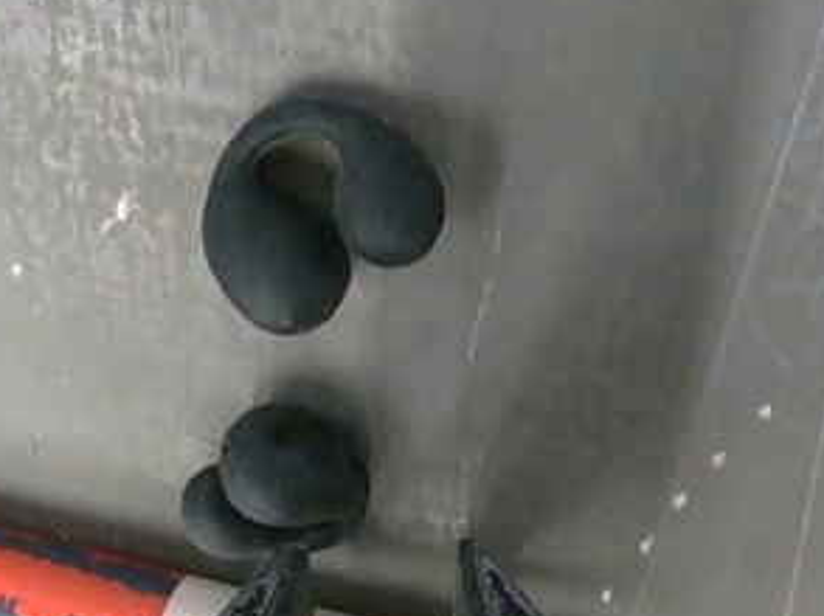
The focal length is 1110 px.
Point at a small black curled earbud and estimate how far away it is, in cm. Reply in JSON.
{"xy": [277, 254], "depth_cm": 11.7}
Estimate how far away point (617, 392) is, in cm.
13.1
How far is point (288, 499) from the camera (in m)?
0.14
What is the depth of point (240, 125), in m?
0.12
